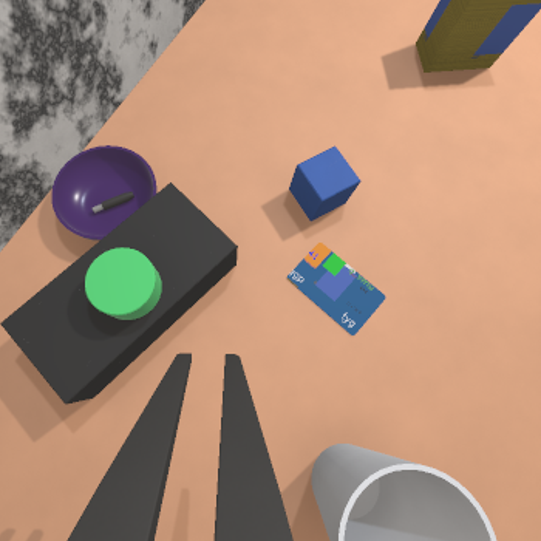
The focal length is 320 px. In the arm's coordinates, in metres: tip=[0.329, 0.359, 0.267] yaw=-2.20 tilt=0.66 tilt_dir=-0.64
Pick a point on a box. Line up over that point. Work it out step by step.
Box: at (101, 339)
Where the gripper would land if lowered straight down: (220, 362)
Offset right in the image ≈ -0.094 m
Offset up in the image ≈ 0.015 m
Image right, in the arm's axes = (cos(yaw), sin(yaw)) = (cos(-2.20), sin(-2.20)) = (-0.589, -0.808)
Image up, in the arm's axes = (-sin(yaw), cos(yaw)) = (0.808, -0.589)
Move = offset right * image right + offset up * image up = -0.094 * (-0.589, -0.808) + 0.015 * (0.808, -0.589) = (0.067, 0.067) m
Target = tip + move = (0.329, 0.359) + (0.067, 0.067) = (0.396, 0.426) m
Distance to move = sqrt(0.067^2 + 0.067^2) = 0.095 m
Lined up before moving (within 0.02 m)? 0.095 >= 0.02, so no
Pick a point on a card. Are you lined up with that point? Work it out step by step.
Card: at (336, 288)
Where the gripper would land if lowered straight down: (220, 362)
Offset right in the image ≈ 0.113 m
Offset up in the image ≈ 0.075 m
Image right, in the arm's axes = (cos(yaw), sin(yaw)) = (cos(-2.20), sin(-2.20)) = (-0.589, -0.808)
Image up, in the arm's axes = (-sin(yaw), cos(yaw)) = (0.808, -0.589)
Move = offset right * image right + offset up * image up = 0.113 * (-0.589, -0.808) + 0.075 * (0.808, -0.589) = (-0.006, -0.135) m
Target = tip + move = (0.329, 0.359) + (-0.006, -0.135) = (0.323, 0.224) m
Distance to move = sqrt((-0.006)^2 + (-0.135)^2) = 0.135 m
Lined up (within 0.02 m)? 0.135 >= 0.02, so no
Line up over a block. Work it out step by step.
Block: at (323, 183)
Where the gripper would land if lowered straight down: (220, 362)
Offset right in the image ≈ 0.092 m
Offset up in the image ≈ 0.165 m
Image right, in the arm's axes = (cos(yaw), sin(yaw)) = (cos(-2.20), sin(-2.20)) = (-0.589, -0.808)
Image up, in the arm's axes = (-sin(yaw), cos(yaw)) = (0.808, -0.589)
Move = offset right * image right + offset up * image up = 0.092 * (-0.589, -0.808) + 0.165 * (0.808, -0.589) = (0.079, -0.172) m
Target = tip + move = (0.329, 0.359) + (0.079, -0.172) = (0.408, 0.187) m
Distance to move = sqrt(0.079^2 + (-0.172)^2) = 0.189 m
Lined up before moving (within 0.02 m)? 0.189 >= 0.02, so no
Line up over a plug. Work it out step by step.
Plug: at (113, 201)
Where the gripper would land if lowered straight down: (220, 362)
Offset right in the image ≈ -0.114 m
Offset up in the image ≈ 0.157 m
Image right, in the arm's axes = (cos(yaw), sin(yaw)) = (cos(-2.20), sin(-2.20)) = (-0.589, -0.808)
Image up, in the arm's axes = (-sin(yaw), cos(yaw)) = (0.808, -0.589)
Move = offset right * image right + offset up * image up = -0.114 * (-0.589, -0.808) + 0.157 * (0.808, -0.589) = (0.194, 0.000) m
Target = tip + move = (0.329, 0.359) + (0.194, 0.000) = (0.523, 0.359) m
Distance to move = sqrt(0.194^2 + 0.000^2) = 0.194 m
Lined up before moving (within 0.02 m)? 0.194 >= 0.02, so no
